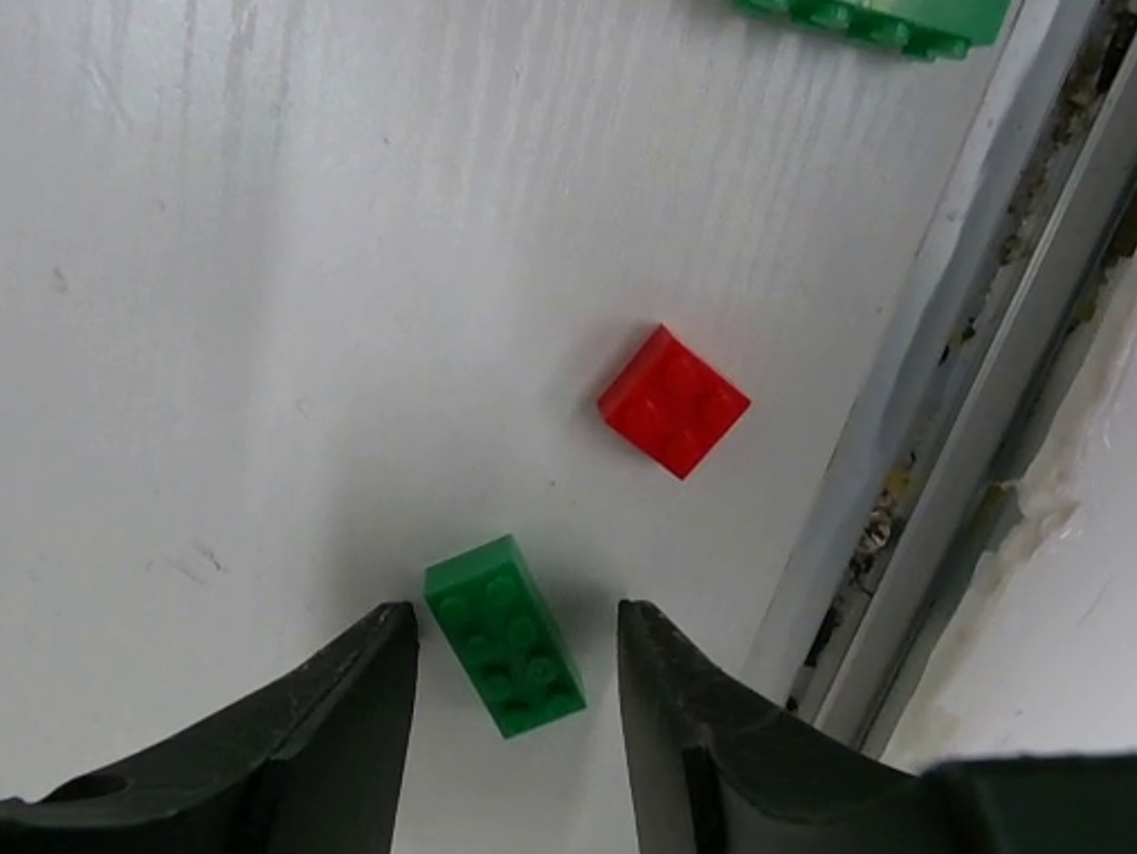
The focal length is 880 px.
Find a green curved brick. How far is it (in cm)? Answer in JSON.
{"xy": [924, 14], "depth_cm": 10.5}
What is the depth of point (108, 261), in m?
0.123
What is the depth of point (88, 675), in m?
0.150
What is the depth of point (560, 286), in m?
0.130
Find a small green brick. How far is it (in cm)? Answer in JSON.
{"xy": [499, 628], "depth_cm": 14.3}
